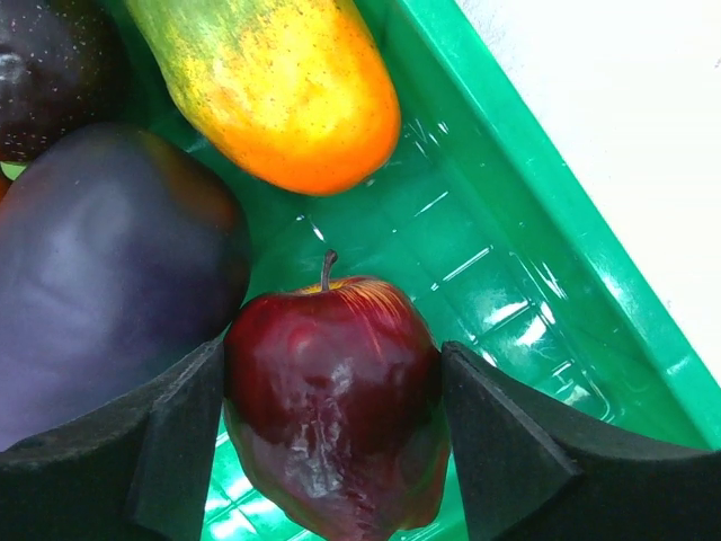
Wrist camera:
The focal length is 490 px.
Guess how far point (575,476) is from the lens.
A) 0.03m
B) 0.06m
B

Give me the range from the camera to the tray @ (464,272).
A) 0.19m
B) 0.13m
A

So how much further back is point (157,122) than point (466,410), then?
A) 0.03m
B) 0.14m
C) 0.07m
C

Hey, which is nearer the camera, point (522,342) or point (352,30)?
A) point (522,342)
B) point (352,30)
B

